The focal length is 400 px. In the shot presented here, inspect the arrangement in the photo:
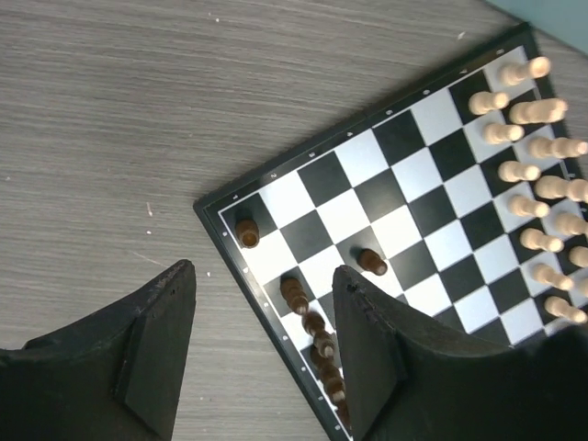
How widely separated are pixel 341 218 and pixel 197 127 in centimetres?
12.5

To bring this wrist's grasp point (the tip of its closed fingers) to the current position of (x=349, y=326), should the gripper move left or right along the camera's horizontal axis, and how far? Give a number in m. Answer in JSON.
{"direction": "right", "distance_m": 0.028}

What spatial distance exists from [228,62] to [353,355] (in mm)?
238

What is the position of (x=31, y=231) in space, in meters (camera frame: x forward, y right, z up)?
(0.277, -0.192, -0.008)

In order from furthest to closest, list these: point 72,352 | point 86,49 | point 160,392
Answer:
point 86,49 > point 160,392 > point 72,352

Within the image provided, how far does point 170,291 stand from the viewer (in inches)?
4.24

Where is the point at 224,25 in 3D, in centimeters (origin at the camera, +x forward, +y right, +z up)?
(27.8, -4.9, 13.8)

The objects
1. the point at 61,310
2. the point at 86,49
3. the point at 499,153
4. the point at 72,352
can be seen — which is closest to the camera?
the point at 72,352

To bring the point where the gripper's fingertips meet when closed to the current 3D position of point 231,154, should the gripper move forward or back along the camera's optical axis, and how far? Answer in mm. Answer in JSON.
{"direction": "forward", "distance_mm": 145}

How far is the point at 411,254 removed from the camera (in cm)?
31.5

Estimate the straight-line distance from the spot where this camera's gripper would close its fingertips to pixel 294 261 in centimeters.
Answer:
15.2

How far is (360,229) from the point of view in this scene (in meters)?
0.30

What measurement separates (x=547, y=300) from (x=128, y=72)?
379 mm

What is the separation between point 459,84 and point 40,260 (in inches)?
13.25

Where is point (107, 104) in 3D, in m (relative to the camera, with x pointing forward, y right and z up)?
(0.273, -0.132, 0.082)

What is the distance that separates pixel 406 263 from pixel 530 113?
13.8 cm

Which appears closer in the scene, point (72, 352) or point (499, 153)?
point (72, 352)

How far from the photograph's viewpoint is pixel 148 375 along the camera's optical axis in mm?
87

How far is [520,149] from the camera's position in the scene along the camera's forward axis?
0.32 meters

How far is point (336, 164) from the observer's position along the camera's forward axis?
29.4 centimetres

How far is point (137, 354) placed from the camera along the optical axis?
80 millimetres

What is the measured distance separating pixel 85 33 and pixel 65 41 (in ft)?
0.05

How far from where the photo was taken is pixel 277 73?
11.43 inches

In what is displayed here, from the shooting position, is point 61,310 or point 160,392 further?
point 61,310

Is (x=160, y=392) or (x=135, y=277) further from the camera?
(x=135, y=277)

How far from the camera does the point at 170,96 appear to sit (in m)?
0.28

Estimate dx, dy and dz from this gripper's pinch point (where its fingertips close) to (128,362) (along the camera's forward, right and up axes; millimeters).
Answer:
(-74, -20, -9)
